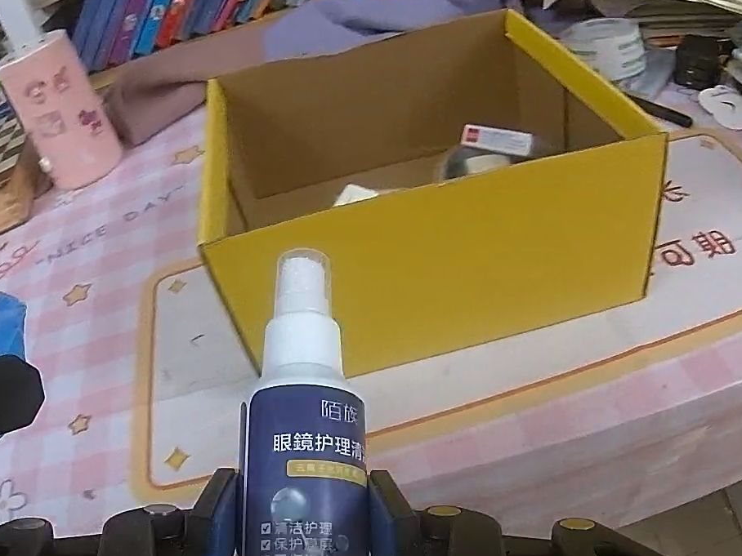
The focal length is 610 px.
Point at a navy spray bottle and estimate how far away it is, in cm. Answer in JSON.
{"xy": [305, 466], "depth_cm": 13.2}
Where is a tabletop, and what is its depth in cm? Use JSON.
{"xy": [74, 319], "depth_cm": 47.1}
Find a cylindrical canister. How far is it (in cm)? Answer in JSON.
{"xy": [66, 119], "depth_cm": 57.6}
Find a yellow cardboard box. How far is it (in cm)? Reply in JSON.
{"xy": [442, 262], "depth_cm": 30.1}
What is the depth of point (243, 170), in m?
0.456
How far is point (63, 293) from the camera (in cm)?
50.2
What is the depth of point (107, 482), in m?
0.354
